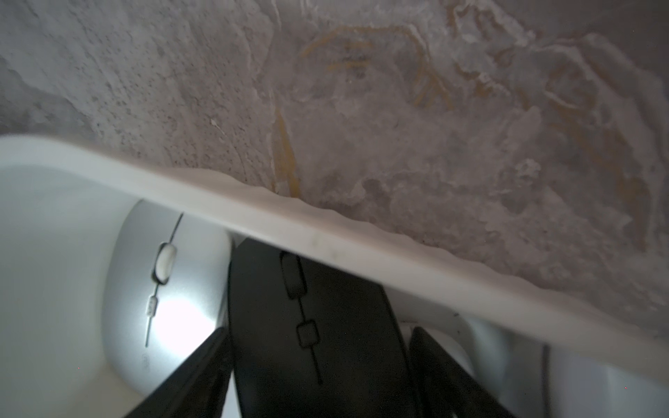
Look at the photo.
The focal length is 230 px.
The distance from the fingertips to the black mouse at (319, 353) is 1.7cm.
